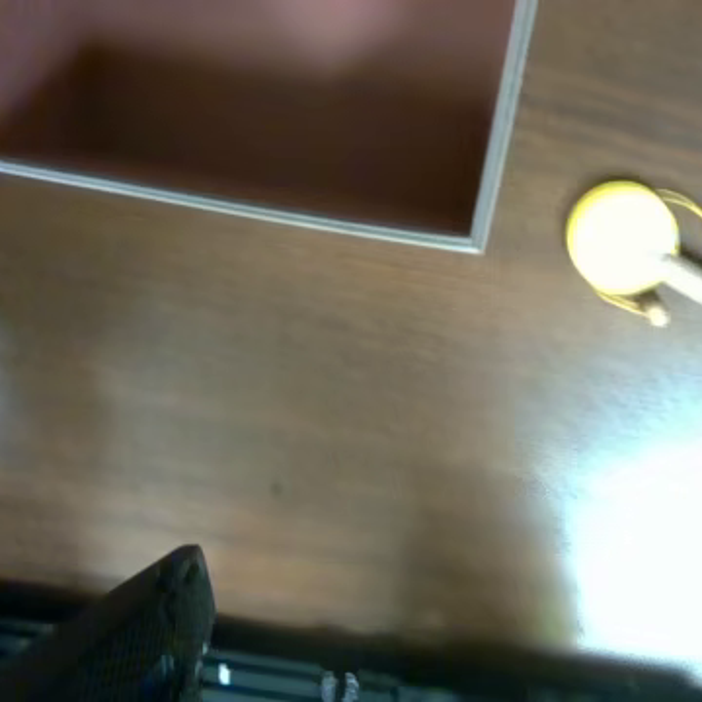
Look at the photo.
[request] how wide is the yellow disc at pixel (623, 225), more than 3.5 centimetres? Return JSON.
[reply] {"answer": true}
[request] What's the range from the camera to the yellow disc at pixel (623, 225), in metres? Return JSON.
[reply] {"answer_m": 0.316}
